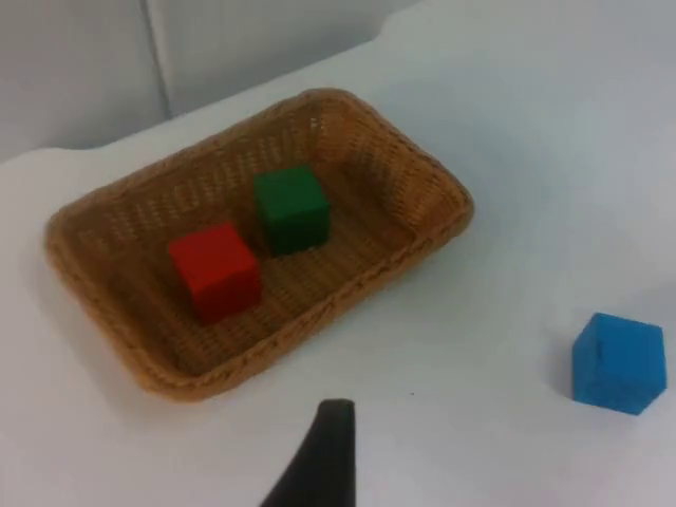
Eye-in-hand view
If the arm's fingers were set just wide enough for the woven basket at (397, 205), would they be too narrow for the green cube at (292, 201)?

No

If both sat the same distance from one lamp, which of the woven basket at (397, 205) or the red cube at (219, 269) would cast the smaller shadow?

The red cube

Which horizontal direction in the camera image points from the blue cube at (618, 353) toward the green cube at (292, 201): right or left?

Left

